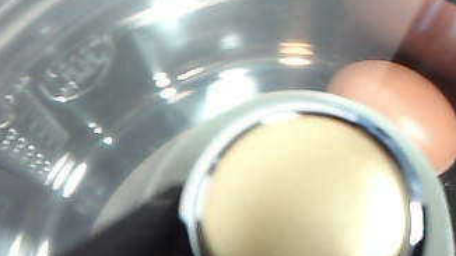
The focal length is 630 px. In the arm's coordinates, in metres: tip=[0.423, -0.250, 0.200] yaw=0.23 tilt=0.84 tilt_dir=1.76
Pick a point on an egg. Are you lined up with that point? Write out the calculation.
Egg: at (402, 107)
Spot straight below the gripper: (320, 200)
Gap right in the picture ≈ 0.036 m
Gap up in the picture ≈ 0.066 m
Picture right, in the arm's axes = (cos(yaw), sin(yaw)) = (cos(0.23), sin(0.23)) = (0.974, 0.228)
Picture up, in the arm's axes = (-sin(yaw), cos(yaw)) = (-0.228, 0.974)
Move = gap right × picture right + gap up × picture up = 0.036 × (0.974, 0.228) + 0.066 × (-0.228, 0.974) = (0.020, 0.072) m
Target = tip + move = (0.423, -0.250) + (0.020, 0.072) = (0.443, -0.178) m
Distance to move = √(0.020² + 0.072²) = 0.075 m
Lined up (within 0.02 m)? 0.075 ≥ 0.02, so no
